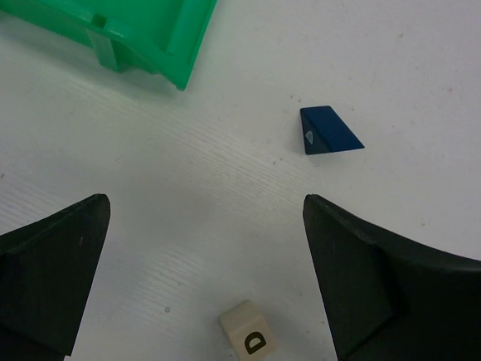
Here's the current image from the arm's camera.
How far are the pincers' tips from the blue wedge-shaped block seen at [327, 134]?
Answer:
It measures 147mm.
